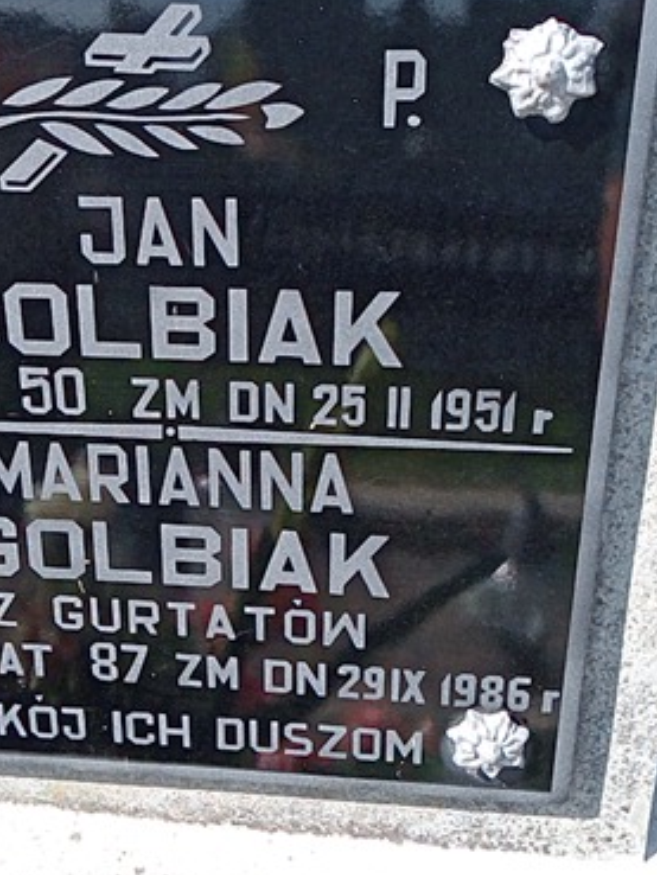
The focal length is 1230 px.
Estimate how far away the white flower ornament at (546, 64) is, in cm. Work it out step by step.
Endpoints: (489, 77), (596, 76)
Physical size ≈ 5.0 cm
Size in the image = √((596 − 489)² + (77 − 76)²) = 107 px
Depth = focal length × physical size / size in the image = 1230 × 5.0 / 107 = 57.5 cm
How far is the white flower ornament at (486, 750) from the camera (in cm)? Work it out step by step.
Endpoints: (443, 740), (529, 740)
Physical size ≈ 5.2 cm
Size in the image = 529 − 443 = 86 px
Depth = focal length × physical size / size in the image = 1230 × 5.2 / 86 = 74.4 cm
